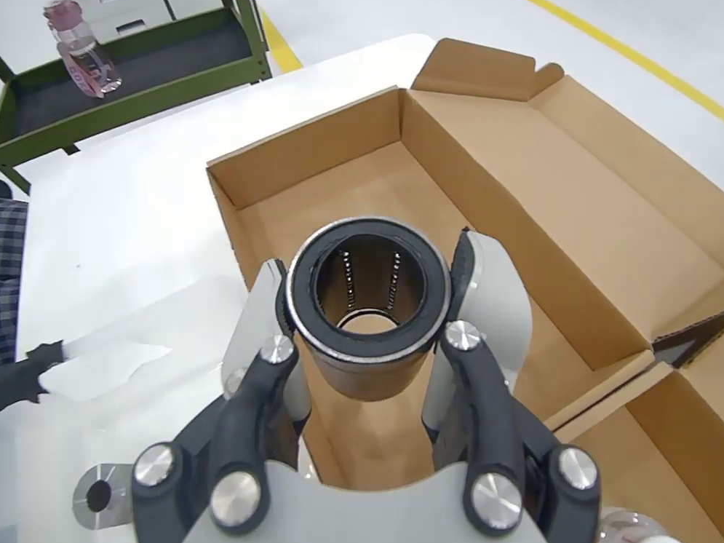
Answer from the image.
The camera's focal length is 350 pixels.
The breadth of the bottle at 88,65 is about 8.6 centimeters.
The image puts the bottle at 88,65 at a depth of 79.1 centimeters.
